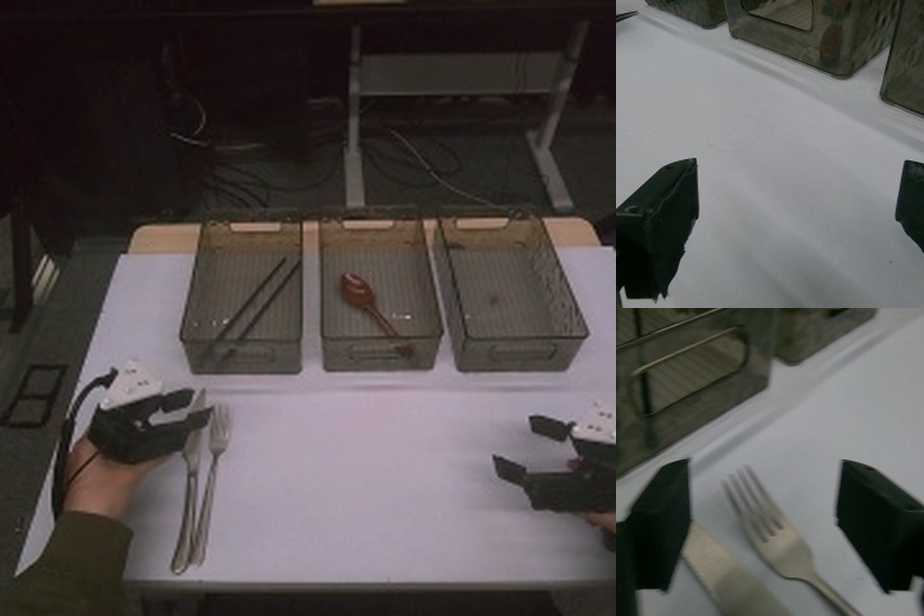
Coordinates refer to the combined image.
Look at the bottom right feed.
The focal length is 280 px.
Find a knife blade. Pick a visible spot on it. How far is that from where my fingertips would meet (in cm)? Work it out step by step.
Where the fingertips would meet: pixel (764, 480), depth ≈ 11.4 cm
Knife blade: pixel (725, 571), depth ≈ 14.2 cm
Ahead = object depth - fingertip depth = 14.2 - 11.4 = 2.8 cm
Right of the fingertips ≈ -1.7 cm
Down from the fingertips ≈ 4.9 cm
Straight-line distance = sqrt(ahead^2 + right^2 + down^2) = sqrt(2.8^2 + (-1.7)^2 + 4.9^2) = 5.9 cm
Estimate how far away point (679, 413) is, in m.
0.179
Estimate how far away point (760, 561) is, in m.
0.147
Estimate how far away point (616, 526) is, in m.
0.067
